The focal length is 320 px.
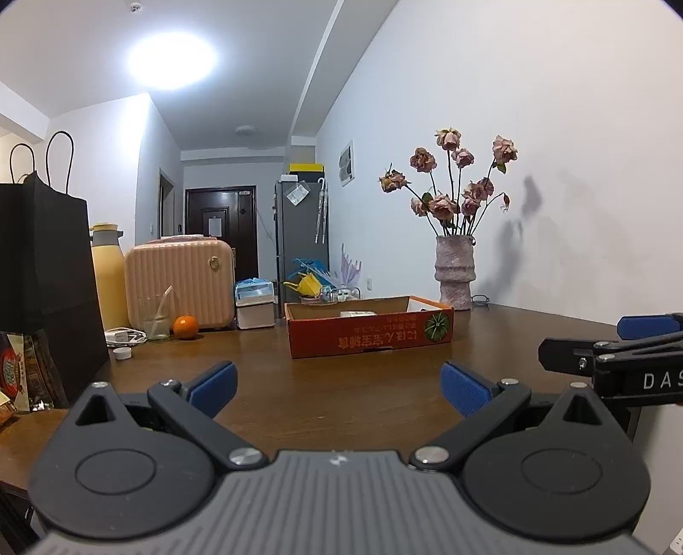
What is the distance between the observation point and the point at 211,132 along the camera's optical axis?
12.456 feet

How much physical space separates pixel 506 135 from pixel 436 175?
50.1cm

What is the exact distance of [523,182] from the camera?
881 mm

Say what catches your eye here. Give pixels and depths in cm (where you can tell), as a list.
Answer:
- yellow thermos [109, 278]: 68.7 cm
- small tissue box [255, 303]: 81.2 cm
- glass [155, 318]
- black paper bag [47, 282]
- white charger [124, 336]: 62.1 cm
- shallow red cardboard box [370, 335]: 58.1 cm

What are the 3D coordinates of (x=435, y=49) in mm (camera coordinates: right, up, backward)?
(459, 1151, -1197)

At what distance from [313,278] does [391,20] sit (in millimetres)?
2375

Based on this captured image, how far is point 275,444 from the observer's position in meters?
0.283

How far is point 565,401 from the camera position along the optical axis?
7.2 cm

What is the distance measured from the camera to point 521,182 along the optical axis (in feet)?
2.929

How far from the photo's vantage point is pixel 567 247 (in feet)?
2.436

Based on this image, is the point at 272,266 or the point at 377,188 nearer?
the point at 377,188

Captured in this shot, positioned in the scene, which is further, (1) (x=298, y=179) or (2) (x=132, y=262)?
(1) (x=298, y=179)

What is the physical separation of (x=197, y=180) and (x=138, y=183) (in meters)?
2.256

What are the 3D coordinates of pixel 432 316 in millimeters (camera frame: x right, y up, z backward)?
(177, -60, -600)

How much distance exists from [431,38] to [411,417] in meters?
1.676

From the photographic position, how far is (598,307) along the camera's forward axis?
645mm

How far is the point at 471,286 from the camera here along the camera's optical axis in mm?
1222

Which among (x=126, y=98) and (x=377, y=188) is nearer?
(x=377, y=188)
